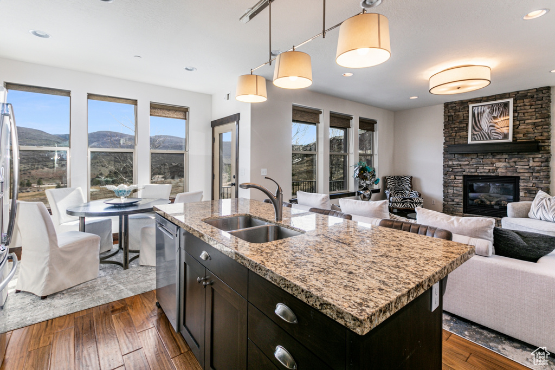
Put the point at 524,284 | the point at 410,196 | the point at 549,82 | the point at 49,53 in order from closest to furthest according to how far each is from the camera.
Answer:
the point at 524,284
the point at 49,53
the point at 549,82
the point at 410,196

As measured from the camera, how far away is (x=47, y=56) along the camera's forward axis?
3422 mm

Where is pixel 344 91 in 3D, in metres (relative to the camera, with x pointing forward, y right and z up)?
(5.05, 1.29, 1.81)

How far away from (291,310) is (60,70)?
16.1ft

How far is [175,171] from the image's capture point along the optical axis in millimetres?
5039

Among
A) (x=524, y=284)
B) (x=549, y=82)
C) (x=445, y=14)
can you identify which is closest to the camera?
(x=524, y=284)

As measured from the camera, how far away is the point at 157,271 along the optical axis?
7.16 ft

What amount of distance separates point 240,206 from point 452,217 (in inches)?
68.8

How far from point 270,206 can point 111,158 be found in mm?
3481

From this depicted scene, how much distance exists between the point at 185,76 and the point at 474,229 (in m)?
4.24

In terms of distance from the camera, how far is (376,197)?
22.2ft

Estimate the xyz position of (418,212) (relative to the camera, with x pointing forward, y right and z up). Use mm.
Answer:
(2211, 1185, -233)

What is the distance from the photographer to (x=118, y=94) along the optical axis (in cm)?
434

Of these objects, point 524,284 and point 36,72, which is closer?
point 524,284

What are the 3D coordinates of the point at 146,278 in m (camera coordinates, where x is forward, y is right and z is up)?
(2.87, -1.43, -1.02)

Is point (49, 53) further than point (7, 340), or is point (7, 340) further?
point (49, 53)

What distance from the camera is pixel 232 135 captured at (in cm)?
470

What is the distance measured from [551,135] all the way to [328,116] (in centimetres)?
404

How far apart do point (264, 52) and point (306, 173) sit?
8.65ft

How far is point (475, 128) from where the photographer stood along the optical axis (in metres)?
5.63

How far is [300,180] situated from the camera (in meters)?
5.31

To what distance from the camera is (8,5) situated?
90.7 inches
